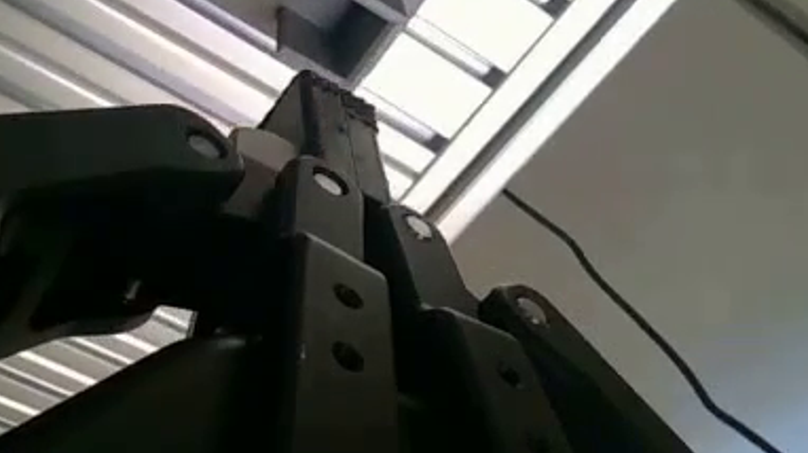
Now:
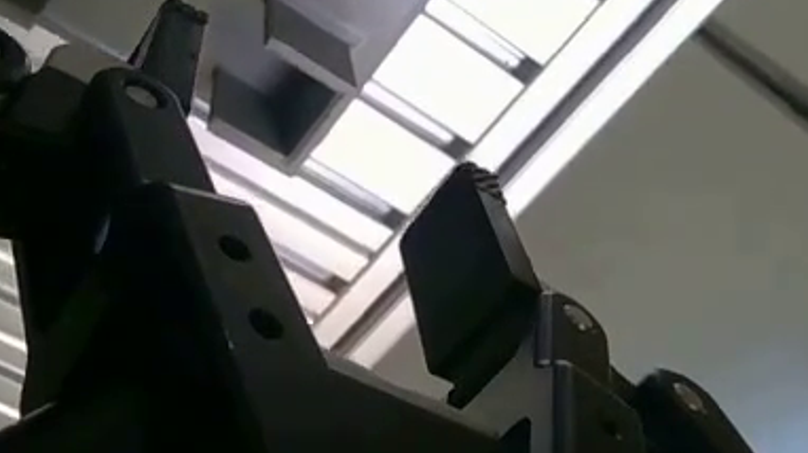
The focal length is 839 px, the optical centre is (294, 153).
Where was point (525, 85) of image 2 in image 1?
[554, 19]
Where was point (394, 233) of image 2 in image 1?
[435, 157]
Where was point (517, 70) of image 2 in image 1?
[547, 6]
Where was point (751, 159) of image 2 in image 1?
[783, 114]
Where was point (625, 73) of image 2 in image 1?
[645, 6]
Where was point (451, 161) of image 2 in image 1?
[487, 90]
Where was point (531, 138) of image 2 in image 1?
[558, 70]
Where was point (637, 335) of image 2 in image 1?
[668, 289]
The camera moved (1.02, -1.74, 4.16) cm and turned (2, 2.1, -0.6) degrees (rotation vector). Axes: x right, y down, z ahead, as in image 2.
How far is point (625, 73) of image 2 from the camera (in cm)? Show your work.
Same point in image 1: (645, 6)
Lens distortion: small
Corrected for the turn = (645, 6) rotated by (-2, -2.1, 0.6) degrees = (609, 41)
Disparity in y = 41 - 73 = -32 px
Pixels from centre = 41 - 153 = -112 px
Depth = (focal length * move down - pixels from centre * move ahead) / disparity = (839 * (-1.74) - (-112) * 4.16) / (-32) = (-1459.86 - (-465.92)) / (-32) = -993.94 / (-32) = 31.1 cm
